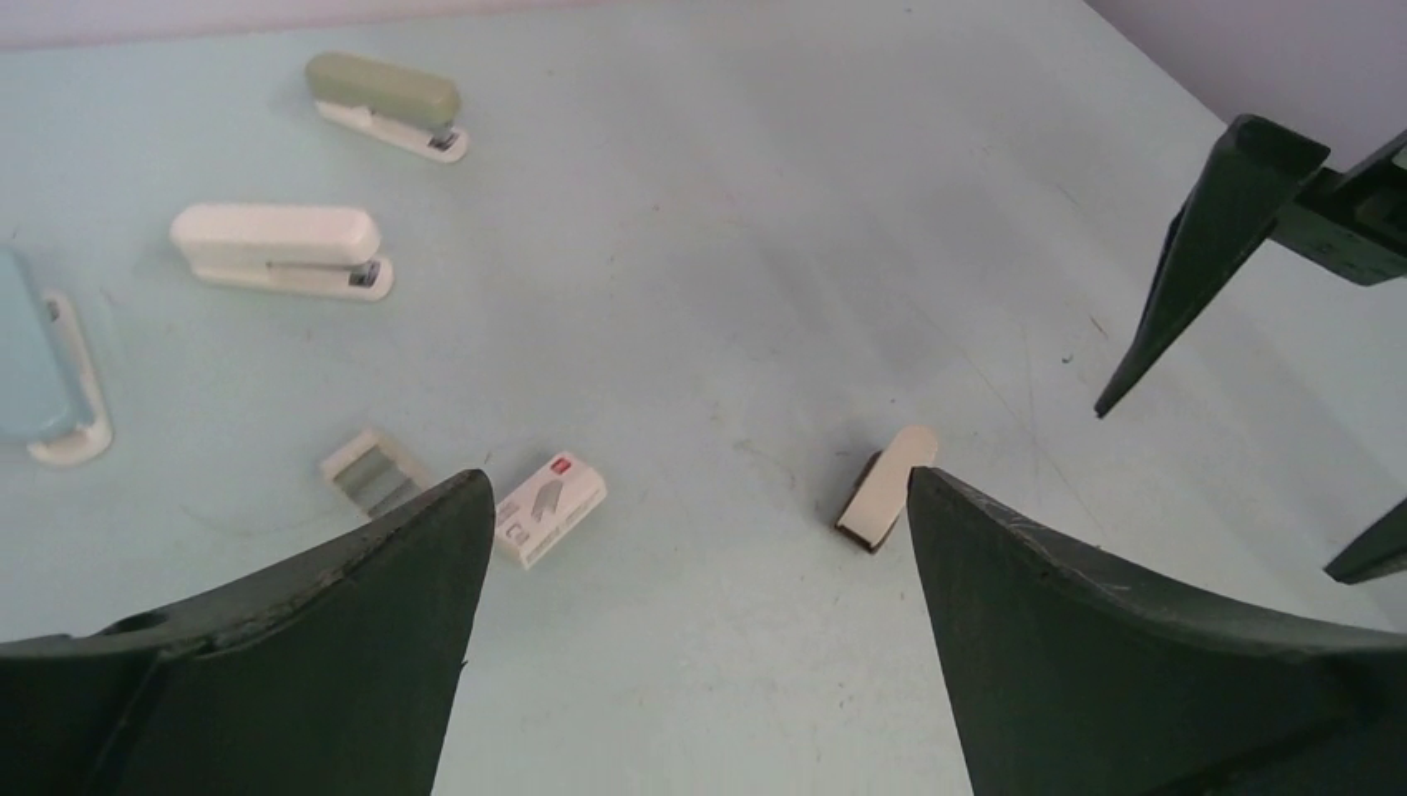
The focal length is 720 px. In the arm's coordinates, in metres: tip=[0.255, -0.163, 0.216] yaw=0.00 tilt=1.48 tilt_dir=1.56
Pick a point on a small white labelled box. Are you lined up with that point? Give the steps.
Small white labelled box: at (559, 496)
Going straight down, the gripper lands at: (630, 697)
Gap right in the image ≈ -0.040 m
Gap up in the image ≈ 0.085 m
Image right, in the arm's axes = (cos(yaw), sin(yaw)) = (cos(0.00), sin(0.00)) = (1.000, 0.000)
Image up, in the arm's axes = (-sin(yaw), cos(yaw)) = (0.000, 1.000)
Move = gap right × image right + gap up × image up = -0.040 × (1.000, 0.000) + 0.085 × (0.000, 1.000) = (-0.040, 0.085) m
Goal = tip + move = (0.255, -0.163) + (-0.040, 0.085) = (0.215, -0.078) m
Length of the move = √((-0.040)² + 0.085²) = 0.094 m
Lined up (within 0.02 m)? 0.094 ≥ 0.02, so no
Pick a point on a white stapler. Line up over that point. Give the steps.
White stapler: at (266, 247)
Going straight down, the gripper lands at: (630, 697)
Gap right in the image ≈ -0.208 m
Gap up in the image ≈ 0.207 m
Image right, in the arm's axes = (cos(yaw), sin(yaw)) = (cos(0.00), sin(0.00)) = (1.000, 0.000)
Image up, in the arm's axes = (-sin(yaw), cos(yaw)) = (0.000, 1.000)
Move = gap right × image right + gap up × image up = -0.208 × (1.000, 0.000) + 0.207 × (0.000, 1.000) = (-0.208, 0.207) m
Goal = tip + move = (0.255, -0.163) + (-0.208, 0.207) = (0.047, 0.044) m
Length of the move = √((-0.208)² + 0.207²) = 0.293 m
Lined up to begin with (within 0.02 m)? 0.293 ≥ 0.02, so no
